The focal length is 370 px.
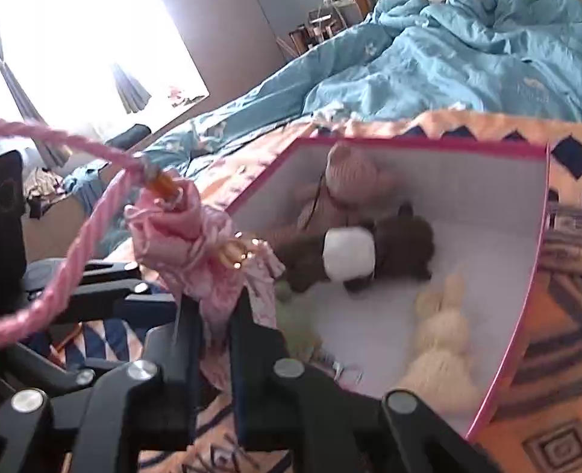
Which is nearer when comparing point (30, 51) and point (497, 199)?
point (497, 199)

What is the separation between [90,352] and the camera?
1.405 ft

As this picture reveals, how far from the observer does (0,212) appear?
0.465 feet

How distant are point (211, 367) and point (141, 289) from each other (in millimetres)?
80

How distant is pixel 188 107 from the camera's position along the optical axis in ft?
8.085

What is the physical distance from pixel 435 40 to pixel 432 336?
3.701 ft

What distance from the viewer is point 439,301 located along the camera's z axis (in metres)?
0.294

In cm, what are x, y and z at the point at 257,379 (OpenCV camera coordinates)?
(-0.6, 3.2, 7.9)

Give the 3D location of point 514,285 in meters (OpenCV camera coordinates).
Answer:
(0.204, 0.047, 0.288)

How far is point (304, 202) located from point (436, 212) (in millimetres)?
148

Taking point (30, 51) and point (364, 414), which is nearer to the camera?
point (364, 414)

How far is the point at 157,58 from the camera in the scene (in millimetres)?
2412

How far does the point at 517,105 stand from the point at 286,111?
2.507ft

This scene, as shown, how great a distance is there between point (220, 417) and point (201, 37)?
8.852ft

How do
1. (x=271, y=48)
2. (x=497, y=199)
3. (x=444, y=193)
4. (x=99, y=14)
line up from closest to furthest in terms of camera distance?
(x=497, y=199) < (x=444, y=193) < (x=99, y=14) < (x=271, y=48)

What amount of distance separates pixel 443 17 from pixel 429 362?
129.3cm

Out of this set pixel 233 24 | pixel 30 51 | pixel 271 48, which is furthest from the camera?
pixel 271 48

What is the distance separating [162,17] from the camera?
2194 mm

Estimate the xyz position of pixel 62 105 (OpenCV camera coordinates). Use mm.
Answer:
(-1535, -892, 2070)

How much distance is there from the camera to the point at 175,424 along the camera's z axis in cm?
6.5

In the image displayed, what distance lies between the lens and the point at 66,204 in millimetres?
1921

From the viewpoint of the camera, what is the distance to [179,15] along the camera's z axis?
222.3 cm

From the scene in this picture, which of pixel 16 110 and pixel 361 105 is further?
pixel 16 110
